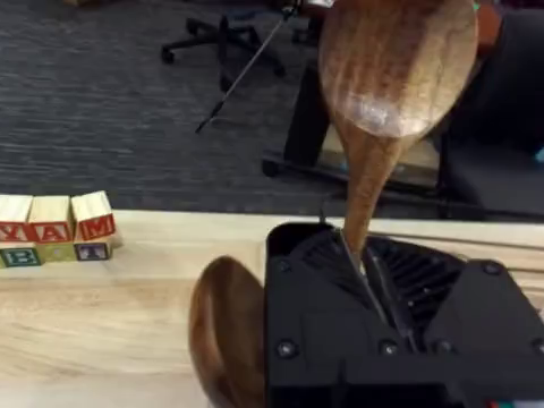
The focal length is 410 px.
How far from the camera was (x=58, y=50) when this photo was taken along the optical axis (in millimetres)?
2242

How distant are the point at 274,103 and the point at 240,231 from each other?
6.298ft

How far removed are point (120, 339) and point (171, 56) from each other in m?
2.253

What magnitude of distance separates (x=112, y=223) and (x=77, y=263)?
5.9 centimetres

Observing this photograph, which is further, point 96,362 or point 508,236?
point 508,236

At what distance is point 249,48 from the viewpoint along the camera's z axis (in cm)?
249.1

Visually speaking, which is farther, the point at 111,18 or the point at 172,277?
the point at 111,18

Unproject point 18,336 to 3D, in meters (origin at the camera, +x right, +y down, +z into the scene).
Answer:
(-0.210, 0.110, 0.335)

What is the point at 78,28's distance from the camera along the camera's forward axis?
244.0 cm

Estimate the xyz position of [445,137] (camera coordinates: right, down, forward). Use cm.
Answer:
(58.1, -22.1, 140.0)

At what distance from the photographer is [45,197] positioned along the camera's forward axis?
1.192ft

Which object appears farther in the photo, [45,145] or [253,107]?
[253,107]

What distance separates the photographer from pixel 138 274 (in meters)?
0.395

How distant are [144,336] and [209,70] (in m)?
2.224

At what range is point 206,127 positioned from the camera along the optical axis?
2.021 m

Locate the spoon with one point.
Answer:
(392, 78)

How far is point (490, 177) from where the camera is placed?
4.176ft

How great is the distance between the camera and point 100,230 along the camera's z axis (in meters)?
0.371
